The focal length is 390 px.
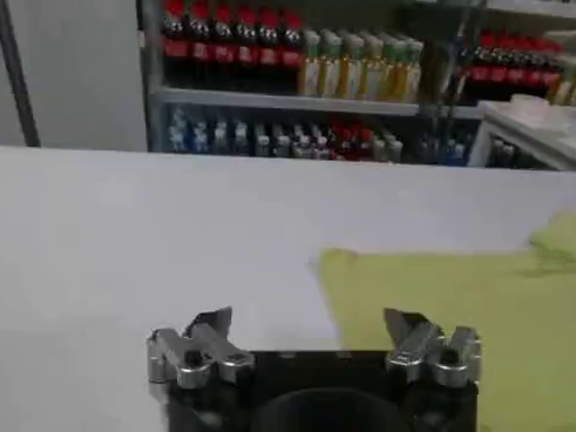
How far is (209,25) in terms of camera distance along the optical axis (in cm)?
117.2

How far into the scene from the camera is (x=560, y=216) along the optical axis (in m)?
0.543

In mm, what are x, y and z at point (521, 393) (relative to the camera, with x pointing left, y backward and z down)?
(-175, -287, 133)

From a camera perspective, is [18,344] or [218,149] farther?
[218,149]

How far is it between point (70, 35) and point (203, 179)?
57.62 inches

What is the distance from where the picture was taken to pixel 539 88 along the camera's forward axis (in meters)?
1.437

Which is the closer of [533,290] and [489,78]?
[533,290]

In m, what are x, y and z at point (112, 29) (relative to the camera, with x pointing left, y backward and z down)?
(0.725, -1.589, -0.765)

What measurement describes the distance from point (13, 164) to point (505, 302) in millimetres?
630

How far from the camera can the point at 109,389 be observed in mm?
258

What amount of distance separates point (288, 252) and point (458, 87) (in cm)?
109.8

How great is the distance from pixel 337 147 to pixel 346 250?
1010mm

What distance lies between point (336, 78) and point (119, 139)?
1.092 metres

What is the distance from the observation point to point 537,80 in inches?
55.56

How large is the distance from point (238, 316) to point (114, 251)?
6.07 inches

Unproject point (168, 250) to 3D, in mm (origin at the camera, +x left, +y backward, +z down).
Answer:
(124, -400, 36)

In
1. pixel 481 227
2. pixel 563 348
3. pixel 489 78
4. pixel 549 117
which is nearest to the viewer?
pixel 563 348

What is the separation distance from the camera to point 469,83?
1.386 m

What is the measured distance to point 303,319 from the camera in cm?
33.3

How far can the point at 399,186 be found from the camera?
59.5 cm

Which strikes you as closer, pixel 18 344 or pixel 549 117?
pixel 18 344

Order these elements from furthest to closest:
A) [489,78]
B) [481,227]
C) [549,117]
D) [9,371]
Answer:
[489,78]
[549,117]
[481,227]
[9,371]

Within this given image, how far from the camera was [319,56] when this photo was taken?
126.8 centimetres
